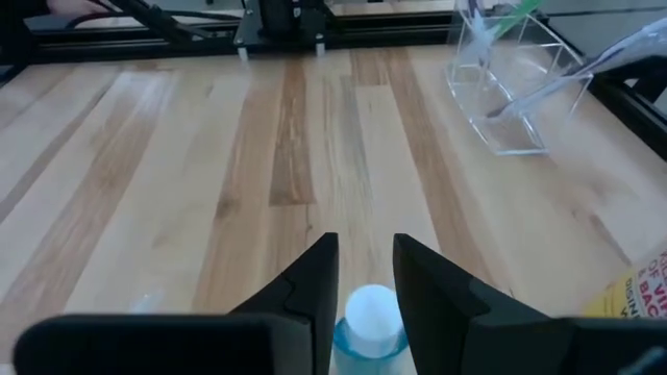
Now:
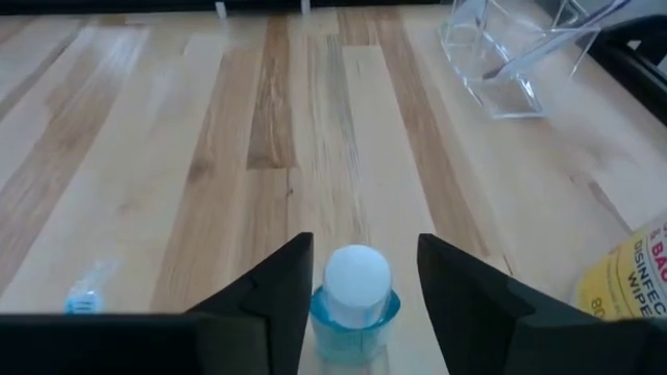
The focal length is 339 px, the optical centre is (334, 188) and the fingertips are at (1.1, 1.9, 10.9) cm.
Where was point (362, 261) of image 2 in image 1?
[377, 299]
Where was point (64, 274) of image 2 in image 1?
[109, 302]
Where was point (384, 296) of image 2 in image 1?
[397, 331]
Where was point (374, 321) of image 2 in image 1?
[388, 352]
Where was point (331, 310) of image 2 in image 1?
[352, 342]
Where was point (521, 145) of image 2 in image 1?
[524, 181]
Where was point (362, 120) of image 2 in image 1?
[374, 157]
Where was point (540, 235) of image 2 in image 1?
[543, 269]
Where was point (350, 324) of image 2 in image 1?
[368, 354]
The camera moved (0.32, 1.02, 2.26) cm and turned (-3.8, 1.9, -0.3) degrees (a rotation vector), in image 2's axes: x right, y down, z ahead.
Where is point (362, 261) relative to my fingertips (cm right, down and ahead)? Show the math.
Match in image 1: (377, 299)
Lens distortion: small, but the point shifts too little to triangulate reliably
Depth by eye ≈ 11.4 cm
Right of the camera = (x - centre x) × depth / focal length = (362 - 334) × 11.4 / 339 = 0.9 cm
Down from the camera = (y - centre y) × depth / focal length = (261 - 188) × 11.4 / 339 = 2.5 cm
From the fingertips = (right, down, depth) - fingertips = (0.9, 2.5, 11.4) - (1.1, 1.9, 10.9) = (-0.2, 0.6, 0.5) cm
Would the fingertips close on that exact spot? yes
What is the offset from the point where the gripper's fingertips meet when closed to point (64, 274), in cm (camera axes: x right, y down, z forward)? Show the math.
Match in image 1: (109, 302)
Lens distortion: small
With the camera's turn undone = (109, 302) rotated by (3.8, -1.9, 0.3) degrees = (97, 279)
Shift in x = 97 - 64 = 33 px
Pixels from centre = 97 - 334 = -237 px
Depth = (focal length × move right - pixels from centre × move ahead) / shift = (339 × 0.32 - (-237) × 2.26) / 33 = (108.48 - (-535.62)) / 33 = 644.1 / 33 = 19.5 cm
Right of the camera ≈ -15.7 cm
Down from the camera ≈ 5.0 cm
From the fingertips = (right, down, depth) - fingertips = (-15.7, 5.0, 19.5) - (1.1, 1.9, 10.9) = (-16.8, 3.1, 8.6) cm
Would the fingertips close on that exact spot? no
